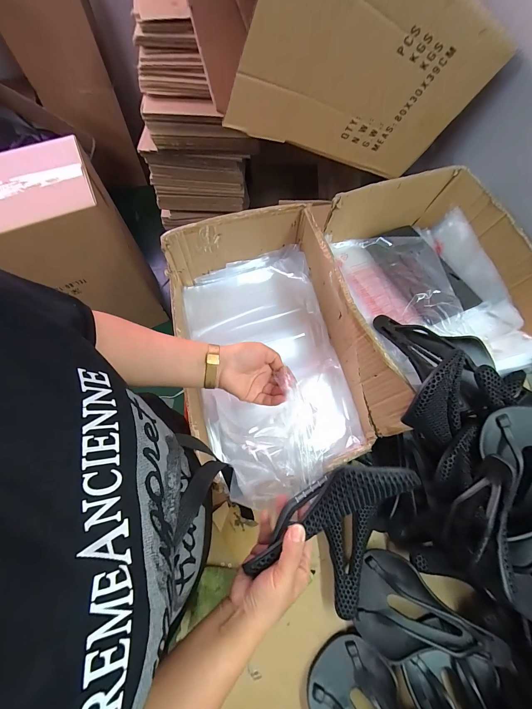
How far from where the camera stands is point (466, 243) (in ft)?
1.965

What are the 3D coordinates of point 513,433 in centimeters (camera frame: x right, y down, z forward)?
(37.2, 11.8, 42.2)

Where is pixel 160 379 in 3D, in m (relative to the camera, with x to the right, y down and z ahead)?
(-0.138, 0.033, 0.368)

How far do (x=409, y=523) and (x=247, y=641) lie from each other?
0.343 m

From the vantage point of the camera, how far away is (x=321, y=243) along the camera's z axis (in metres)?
0.482

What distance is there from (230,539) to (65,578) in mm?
420

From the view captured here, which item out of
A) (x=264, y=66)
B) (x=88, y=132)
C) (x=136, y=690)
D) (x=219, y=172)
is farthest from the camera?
(x=88, y=132)

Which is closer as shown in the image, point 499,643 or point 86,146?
point 499,643

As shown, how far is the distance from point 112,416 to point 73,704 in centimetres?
14.8

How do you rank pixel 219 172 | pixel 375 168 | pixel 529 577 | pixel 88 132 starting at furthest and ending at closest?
pixel 88 132, pixel 219 172, pixel 375 168, pixel 529 577

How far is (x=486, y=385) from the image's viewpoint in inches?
17.28

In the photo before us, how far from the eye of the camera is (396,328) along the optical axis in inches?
21.55

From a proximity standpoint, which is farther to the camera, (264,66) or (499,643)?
(264,66)

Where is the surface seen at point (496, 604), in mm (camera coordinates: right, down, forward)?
(393, 425, 479)

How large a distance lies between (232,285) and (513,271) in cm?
55.3

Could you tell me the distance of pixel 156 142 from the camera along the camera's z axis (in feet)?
2.348

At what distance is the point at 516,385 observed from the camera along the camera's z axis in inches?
19.13

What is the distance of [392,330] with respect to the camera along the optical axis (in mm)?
552

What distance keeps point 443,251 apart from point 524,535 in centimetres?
55.2

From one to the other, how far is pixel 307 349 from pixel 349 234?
0.292m

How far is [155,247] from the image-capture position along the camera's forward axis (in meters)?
1.371

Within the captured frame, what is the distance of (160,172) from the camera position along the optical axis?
817mm
